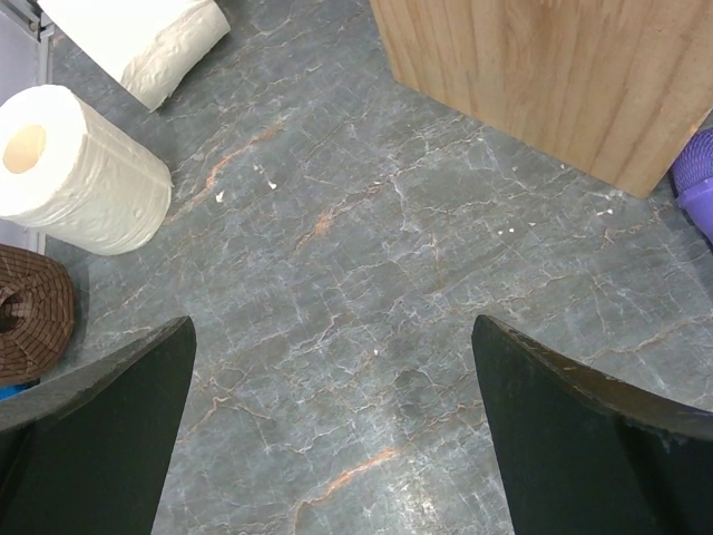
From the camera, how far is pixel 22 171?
1.097ft

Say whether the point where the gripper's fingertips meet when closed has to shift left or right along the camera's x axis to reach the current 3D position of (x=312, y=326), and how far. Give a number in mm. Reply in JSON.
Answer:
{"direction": "left", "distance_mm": 25}

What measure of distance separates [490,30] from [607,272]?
16.0 centimetres

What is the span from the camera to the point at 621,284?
0.299 m

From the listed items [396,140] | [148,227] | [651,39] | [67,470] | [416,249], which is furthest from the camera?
[148,227]

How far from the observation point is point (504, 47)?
0.867 feet

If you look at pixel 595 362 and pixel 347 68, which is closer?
pixel 595 362

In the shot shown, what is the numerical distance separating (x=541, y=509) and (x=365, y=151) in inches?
12.02

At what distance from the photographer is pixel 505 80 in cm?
29.0

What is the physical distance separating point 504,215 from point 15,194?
0.332 meters

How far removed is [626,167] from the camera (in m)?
0.289

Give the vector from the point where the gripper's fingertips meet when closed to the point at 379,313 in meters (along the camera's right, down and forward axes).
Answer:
(0.023, 0.013, 0.185)

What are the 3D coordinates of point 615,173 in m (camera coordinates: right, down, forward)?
(0.159, -0.058, 0.301)

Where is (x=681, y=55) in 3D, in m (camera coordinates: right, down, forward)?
(0.132, -0.087, 0.200)

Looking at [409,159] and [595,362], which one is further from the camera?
[409,159]

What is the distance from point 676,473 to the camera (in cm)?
6.3

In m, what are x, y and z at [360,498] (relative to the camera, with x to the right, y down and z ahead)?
(0.002, 0.147, 0.304)

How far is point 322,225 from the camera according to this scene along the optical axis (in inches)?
14.32

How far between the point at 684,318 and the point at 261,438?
27.6 cm

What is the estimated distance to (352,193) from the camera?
36.4cm

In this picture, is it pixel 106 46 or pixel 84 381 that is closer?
pixel 84 381

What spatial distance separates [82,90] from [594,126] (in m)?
0.468

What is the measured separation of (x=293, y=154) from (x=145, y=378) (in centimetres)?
30.4

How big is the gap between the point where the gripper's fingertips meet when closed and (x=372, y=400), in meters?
0.184

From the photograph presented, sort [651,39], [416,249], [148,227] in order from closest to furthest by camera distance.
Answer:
[651,39], [416,249], [148,227]

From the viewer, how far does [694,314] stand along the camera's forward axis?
0.932ft

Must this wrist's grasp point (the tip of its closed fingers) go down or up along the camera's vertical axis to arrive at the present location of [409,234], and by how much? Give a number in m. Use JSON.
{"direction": "up", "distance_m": 0.042}
